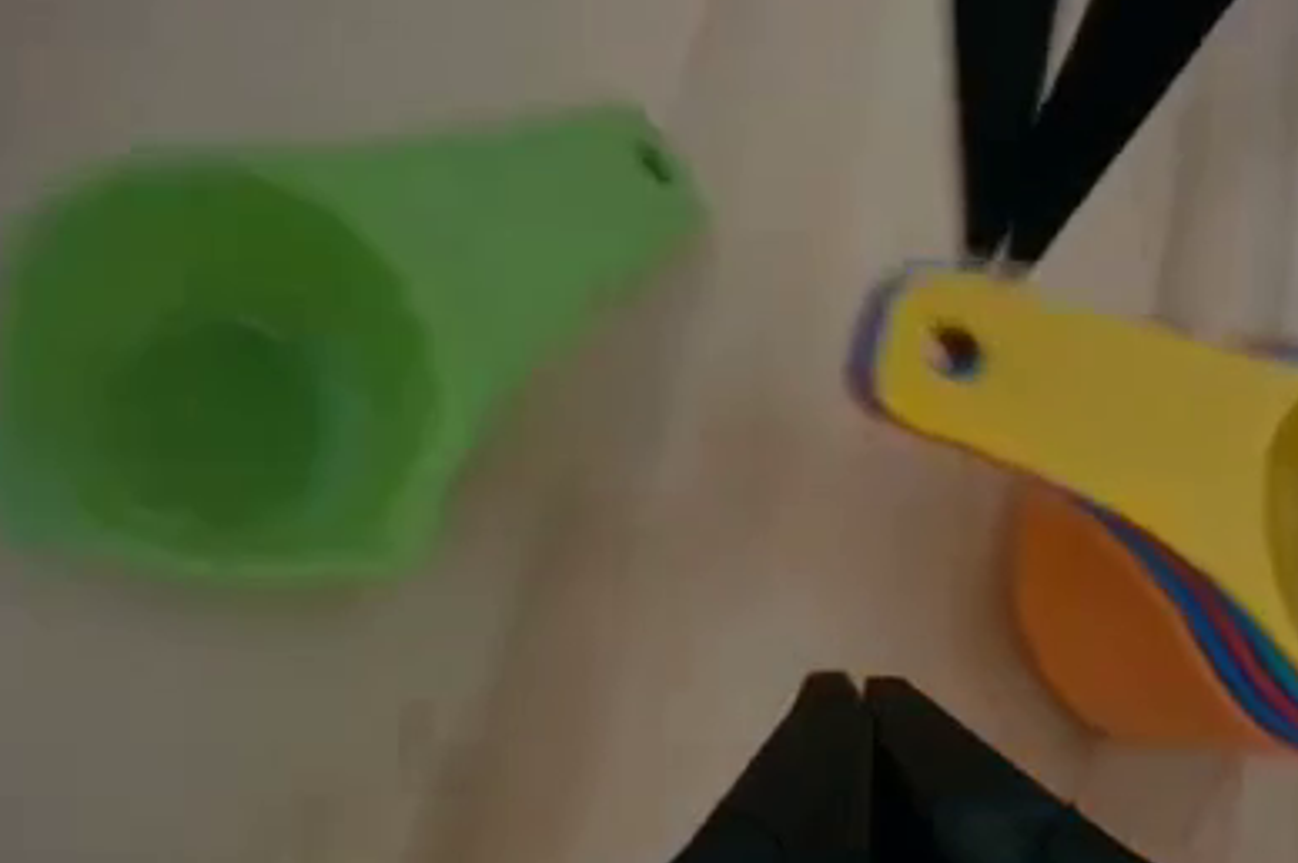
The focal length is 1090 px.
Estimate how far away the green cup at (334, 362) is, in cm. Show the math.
Actual size ≈ 6.5 cm
Opposite edges: (312, 152), (358, 578)
Size in pixels = sqrt((358 - 312)^2 + (578 - 152)^2) = 428 px
Depth = focal length * actual size / size in pixels = 1090 * 6.5 / 428 = 16.6 cm
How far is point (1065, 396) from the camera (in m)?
0.179
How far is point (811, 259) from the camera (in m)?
0.233
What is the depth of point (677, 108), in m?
0.223
